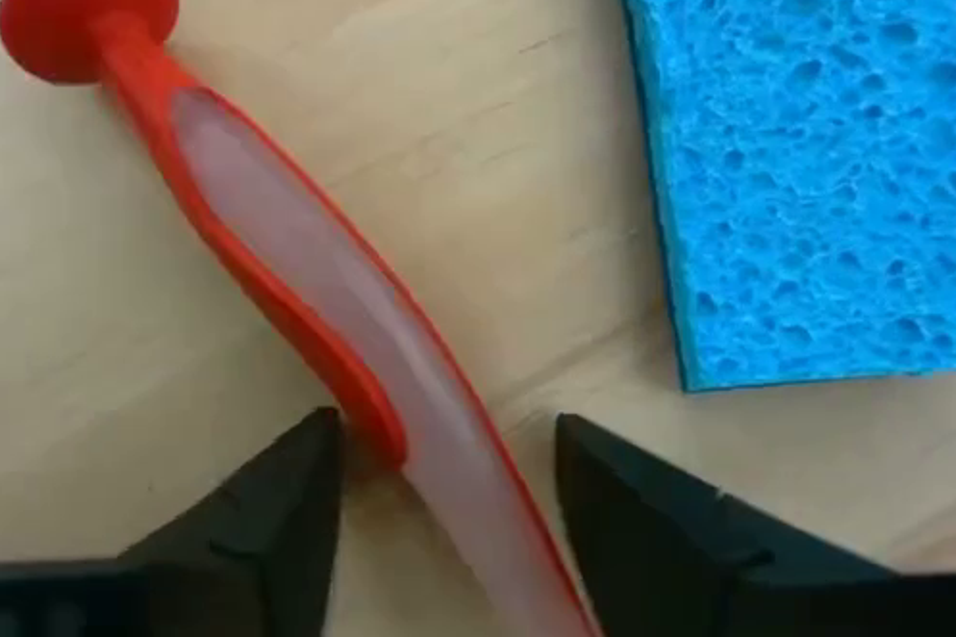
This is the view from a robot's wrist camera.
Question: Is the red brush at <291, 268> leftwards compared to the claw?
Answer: Yes.

